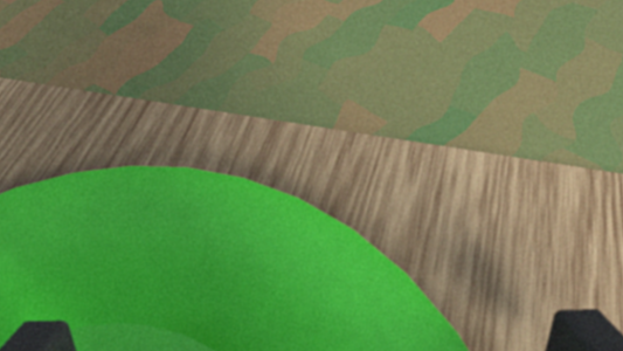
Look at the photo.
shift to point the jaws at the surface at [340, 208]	right by 0.9 cm and up by 1.0 cm
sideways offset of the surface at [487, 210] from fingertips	right by 5.0 cm
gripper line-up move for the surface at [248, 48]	left by 2.3 cm and up by 5.0 cm
